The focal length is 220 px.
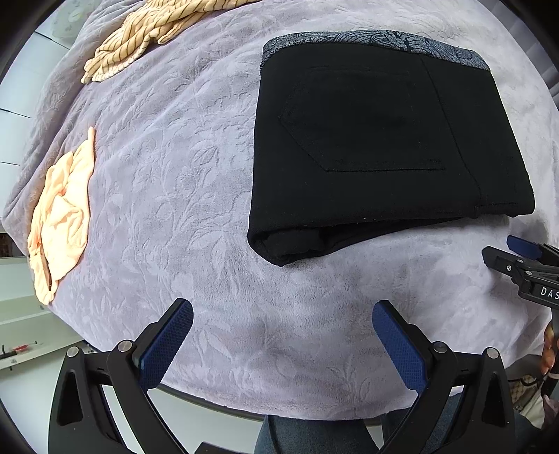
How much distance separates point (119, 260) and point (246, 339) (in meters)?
0.215

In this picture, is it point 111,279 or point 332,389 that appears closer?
point 332,389

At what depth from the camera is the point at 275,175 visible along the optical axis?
0.488 feet

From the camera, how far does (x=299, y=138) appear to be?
0.477ft

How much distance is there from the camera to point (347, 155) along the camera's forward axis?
0.137 m

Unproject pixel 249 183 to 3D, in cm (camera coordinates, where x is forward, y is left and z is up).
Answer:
(20.4, 3.1, 5.1)

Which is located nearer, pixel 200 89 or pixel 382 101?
pixel 382 101

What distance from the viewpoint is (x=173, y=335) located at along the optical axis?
8.7 cm

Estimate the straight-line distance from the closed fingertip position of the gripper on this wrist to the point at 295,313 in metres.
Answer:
0.063

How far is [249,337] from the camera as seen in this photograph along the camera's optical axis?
192 mm

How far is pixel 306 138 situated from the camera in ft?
0.473

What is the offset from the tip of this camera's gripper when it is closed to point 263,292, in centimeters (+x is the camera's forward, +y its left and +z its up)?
(6.0, 1.6, -1.7)

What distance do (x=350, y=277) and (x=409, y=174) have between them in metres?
0.094

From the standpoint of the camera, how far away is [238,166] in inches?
8.19

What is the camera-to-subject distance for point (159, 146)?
0.235m

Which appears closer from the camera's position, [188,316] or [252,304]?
[188,316]

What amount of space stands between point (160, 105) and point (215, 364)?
0.351 metres

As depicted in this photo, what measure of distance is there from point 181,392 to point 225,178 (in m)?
0.288

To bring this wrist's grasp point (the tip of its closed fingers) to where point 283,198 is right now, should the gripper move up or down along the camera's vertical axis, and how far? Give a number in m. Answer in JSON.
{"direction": "up", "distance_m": 0.060}

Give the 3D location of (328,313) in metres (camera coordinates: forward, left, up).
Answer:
(0.173, -0.041, -0.067)

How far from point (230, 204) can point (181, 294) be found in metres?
0.115

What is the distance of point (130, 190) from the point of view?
242mm

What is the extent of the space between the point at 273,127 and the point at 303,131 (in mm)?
24

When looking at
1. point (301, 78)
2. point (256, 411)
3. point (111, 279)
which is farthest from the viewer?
point (111, 279)

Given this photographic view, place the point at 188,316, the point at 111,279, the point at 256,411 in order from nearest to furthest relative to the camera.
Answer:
the point at 188,316
the point at 256,411
the point at 111,279

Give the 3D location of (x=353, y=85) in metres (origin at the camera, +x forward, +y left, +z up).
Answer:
(0.130, -0.056, 0.116)

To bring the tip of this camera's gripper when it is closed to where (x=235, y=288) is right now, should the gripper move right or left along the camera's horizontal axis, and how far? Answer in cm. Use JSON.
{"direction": "left", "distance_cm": 4.4}
